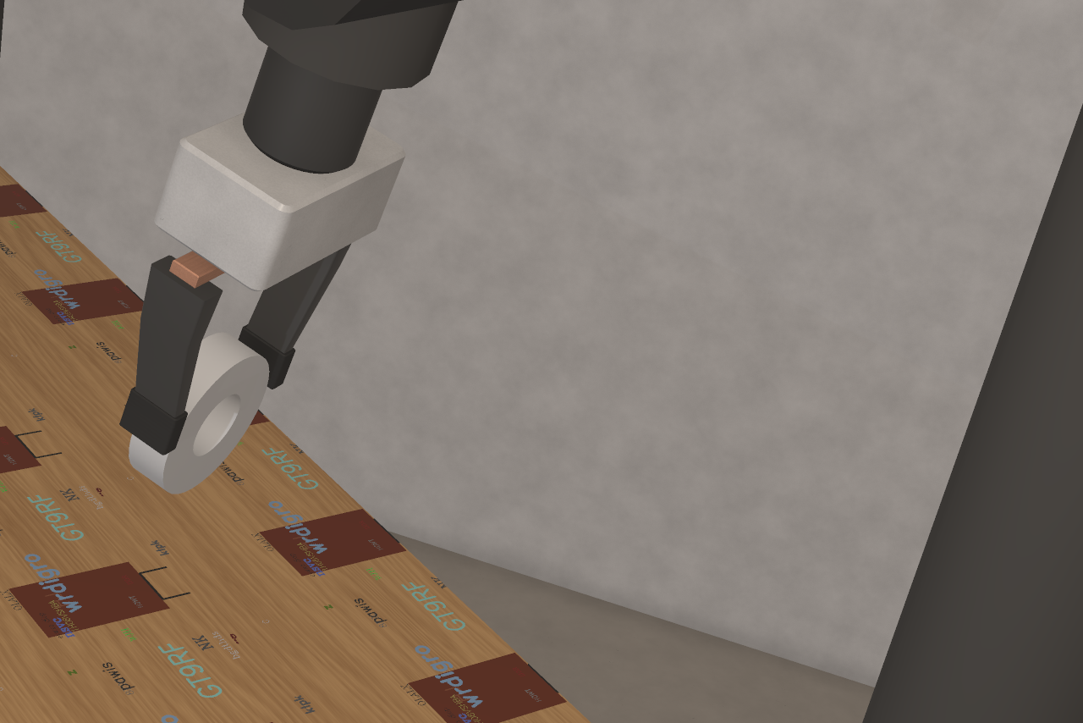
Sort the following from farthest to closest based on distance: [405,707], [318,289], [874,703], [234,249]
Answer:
1. [405,707]
2. [318,289]
3. [234,249]
4. [874,703]

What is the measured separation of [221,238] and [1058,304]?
361 millimetres

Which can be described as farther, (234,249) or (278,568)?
(278,568)

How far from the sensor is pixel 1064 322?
2.153 feet

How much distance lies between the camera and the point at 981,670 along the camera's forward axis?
704 millimetres

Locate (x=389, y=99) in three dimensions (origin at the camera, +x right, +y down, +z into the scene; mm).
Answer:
(-192, -332, 2876)

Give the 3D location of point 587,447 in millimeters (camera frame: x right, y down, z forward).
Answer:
(61, 113, 2996)

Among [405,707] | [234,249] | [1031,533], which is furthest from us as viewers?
[405,707]

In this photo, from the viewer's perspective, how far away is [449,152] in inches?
113.46

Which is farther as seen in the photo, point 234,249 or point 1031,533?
point 234,249

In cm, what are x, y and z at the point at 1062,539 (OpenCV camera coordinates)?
(15.5, 5.3, 67.7)

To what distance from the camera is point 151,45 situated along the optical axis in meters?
2.943

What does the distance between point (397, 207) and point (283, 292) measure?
194.7 cm

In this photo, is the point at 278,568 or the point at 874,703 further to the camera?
the point at 278,568

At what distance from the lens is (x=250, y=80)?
2.922 m

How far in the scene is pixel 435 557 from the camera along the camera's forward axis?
10.177 feet

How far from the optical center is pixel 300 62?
85.4cm

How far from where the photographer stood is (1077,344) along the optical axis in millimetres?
655

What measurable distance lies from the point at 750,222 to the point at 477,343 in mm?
412

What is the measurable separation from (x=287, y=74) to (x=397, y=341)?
2.142 m

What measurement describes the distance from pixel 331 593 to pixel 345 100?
53.3 centimetres

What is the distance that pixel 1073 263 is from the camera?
2.135 feet

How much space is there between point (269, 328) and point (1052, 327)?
1.428ft
